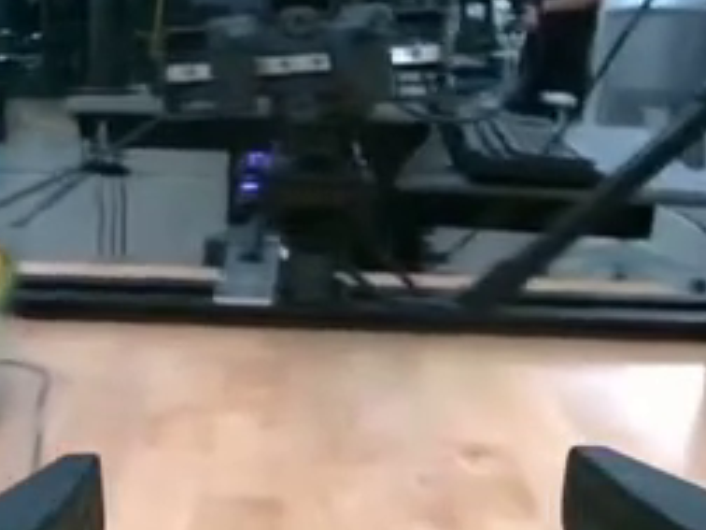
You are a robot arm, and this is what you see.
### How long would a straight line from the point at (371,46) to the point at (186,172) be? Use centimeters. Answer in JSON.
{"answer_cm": 72.8}

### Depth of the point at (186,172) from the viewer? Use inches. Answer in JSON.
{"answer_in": 49.2}

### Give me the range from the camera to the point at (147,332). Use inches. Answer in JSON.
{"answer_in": 29.1}

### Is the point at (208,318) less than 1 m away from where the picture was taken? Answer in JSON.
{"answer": true}

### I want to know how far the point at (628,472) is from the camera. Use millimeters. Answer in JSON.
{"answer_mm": 99}

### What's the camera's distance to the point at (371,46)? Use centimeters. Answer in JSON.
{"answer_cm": 56.3}

